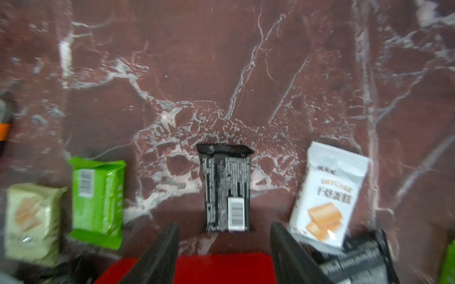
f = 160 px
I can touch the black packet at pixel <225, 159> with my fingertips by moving 0.00 m to the right, 0.01 m up and 0.06 m forward.
